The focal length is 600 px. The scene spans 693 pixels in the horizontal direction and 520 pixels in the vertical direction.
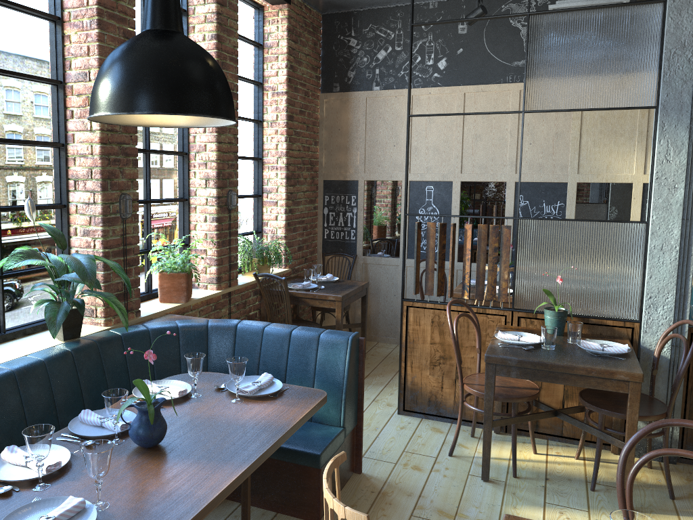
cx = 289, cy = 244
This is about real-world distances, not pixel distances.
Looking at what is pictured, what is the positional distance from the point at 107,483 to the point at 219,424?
572 mm

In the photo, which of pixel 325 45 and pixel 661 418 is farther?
pixel 325 45

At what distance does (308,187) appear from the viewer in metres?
5.97

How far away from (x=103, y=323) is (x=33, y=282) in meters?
0.43

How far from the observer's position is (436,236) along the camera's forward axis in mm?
5757

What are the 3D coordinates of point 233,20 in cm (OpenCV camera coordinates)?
(-43, -168, 448)

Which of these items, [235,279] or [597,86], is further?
[235,279]

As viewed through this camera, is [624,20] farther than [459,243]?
No

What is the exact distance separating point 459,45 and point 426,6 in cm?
50

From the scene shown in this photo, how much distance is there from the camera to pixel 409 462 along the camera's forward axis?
353 centimetres

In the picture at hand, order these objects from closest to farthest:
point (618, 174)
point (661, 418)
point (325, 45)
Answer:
point (661, 418) < point (618, 174) < point (325, 45)

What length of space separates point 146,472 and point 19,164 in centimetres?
186

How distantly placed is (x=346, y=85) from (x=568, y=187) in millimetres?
2304

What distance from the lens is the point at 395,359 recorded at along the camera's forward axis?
5.54m

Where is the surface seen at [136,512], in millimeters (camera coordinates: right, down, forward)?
(-460, 807, 1794)

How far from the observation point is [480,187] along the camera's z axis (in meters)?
5.55

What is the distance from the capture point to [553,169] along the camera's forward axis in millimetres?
5278

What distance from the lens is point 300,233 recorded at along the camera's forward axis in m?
5.83

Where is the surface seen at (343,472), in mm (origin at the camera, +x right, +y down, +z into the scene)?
(291, 1224, 3209)

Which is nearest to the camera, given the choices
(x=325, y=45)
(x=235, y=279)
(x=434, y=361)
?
(x=434, y=361)

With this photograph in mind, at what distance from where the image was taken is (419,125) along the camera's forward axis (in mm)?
5721

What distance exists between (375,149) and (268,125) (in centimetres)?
114

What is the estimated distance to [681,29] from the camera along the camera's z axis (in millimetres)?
3308
